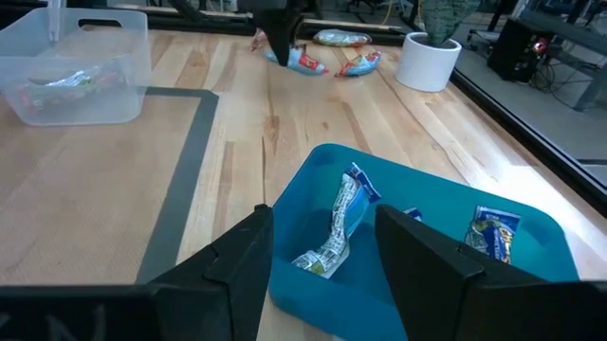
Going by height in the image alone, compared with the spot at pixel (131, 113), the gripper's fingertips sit lower.
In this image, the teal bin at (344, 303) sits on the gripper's right.
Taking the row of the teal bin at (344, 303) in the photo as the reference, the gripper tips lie above it.
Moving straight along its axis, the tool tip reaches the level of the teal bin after 4.1 cm.
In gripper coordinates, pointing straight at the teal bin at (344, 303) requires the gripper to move down.
